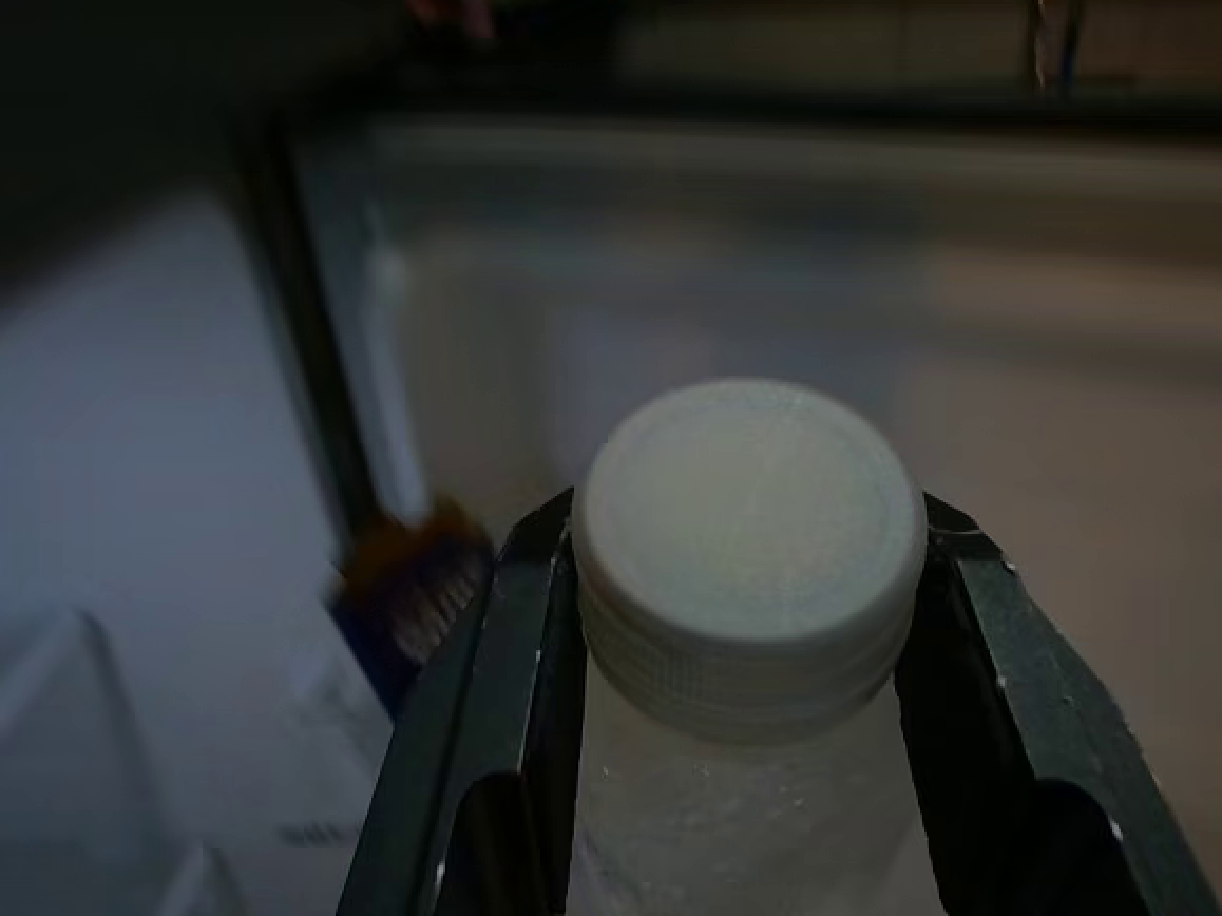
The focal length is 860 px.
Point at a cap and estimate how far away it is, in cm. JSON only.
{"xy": [752, 539], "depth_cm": 8.1}
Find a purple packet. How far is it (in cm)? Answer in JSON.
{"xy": [412, 587], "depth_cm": 19.9}
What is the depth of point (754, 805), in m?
0.096
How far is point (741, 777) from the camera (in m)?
0.092
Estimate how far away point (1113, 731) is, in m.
0.068
